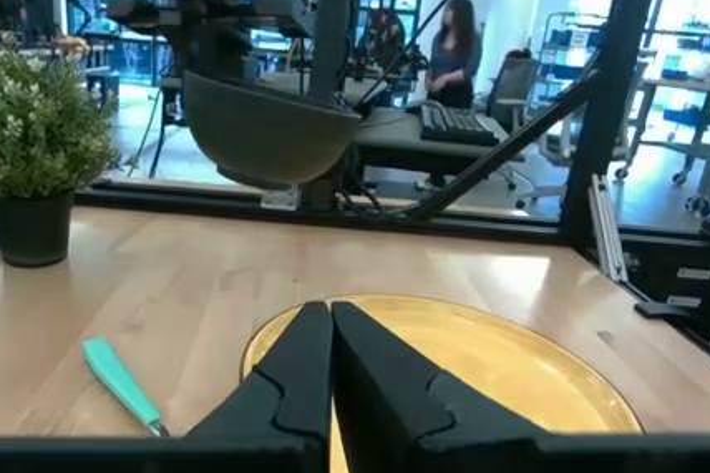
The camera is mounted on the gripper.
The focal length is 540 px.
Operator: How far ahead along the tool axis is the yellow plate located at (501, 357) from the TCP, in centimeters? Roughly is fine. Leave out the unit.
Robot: 28
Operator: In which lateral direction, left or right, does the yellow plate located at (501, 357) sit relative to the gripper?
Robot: right
